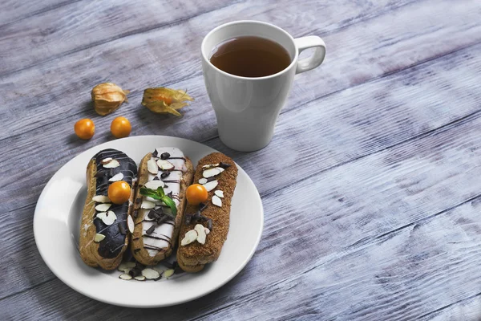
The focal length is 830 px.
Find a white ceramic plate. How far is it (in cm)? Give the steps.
Position in the image: (109, 283)
Opposite edges: (34, 227), (260, 238)
Apparent span = √((260 - 34)² + (238 - 227)²) = 226 px
Physical span ≈ 18.8 cm
Distance from the camera = focal length · physical span / apparent span = 830 · 18.8 / 226 = 69.0 cm
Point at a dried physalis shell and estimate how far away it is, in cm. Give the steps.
Position in the image: (165, 100)
Opposite edges: (142, 99), (192, 100)
Apparent span = √((192 - 142)² + (100 - 99)²) = 50 px
Physical span ≈ 5.1 cm
Distance from the camera = focal length · physical span / apparent span = 830 · 5.1 / 50 = 84.7 cm
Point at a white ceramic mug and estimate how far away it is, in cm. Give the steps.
Position in the image: (254, 95)
Opposite edges: (227, 144), (278, 27)
Apparent span = √((278 - 227)² + (144 - 27)²) = 128 px
Physical span ≈ 11.7 cm
Distance from the camera = focal length · physical span / apparent span = 830 · 11.7 / 128 = 75.9 cm
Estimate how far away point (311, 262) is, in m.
0.715
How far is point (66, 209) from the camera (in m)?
0.710
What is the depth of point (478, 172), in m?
0.791
